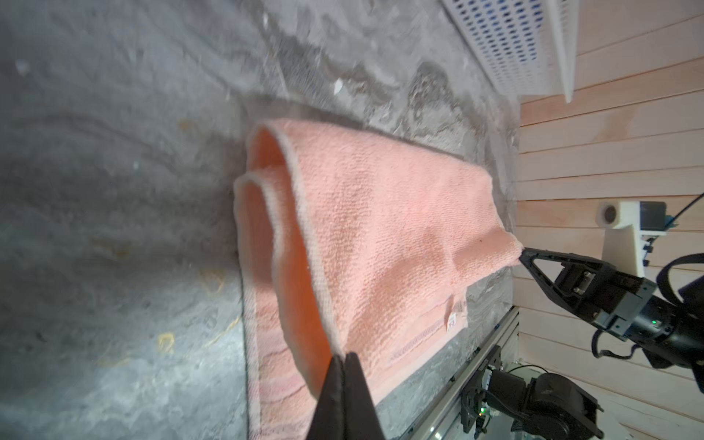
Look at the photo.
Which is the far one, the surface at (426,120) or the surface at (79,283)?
the surface at (426,120)
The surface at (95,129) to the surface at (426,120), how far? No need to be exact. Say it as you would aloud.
twenty-eight centimetres
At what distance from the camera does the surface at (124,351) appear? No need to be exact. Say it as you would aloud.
eleven centimetres
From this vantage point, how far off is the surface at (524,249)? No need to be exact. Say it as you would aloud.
thirty-two centimetres
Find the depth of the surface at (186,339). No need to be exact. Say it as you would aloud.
thirteen centimetres
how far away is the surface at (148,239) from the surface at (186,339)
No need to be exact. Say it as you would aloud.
five centimetres
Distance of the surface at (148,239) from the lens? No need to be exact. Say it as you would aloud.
eleven centimetres
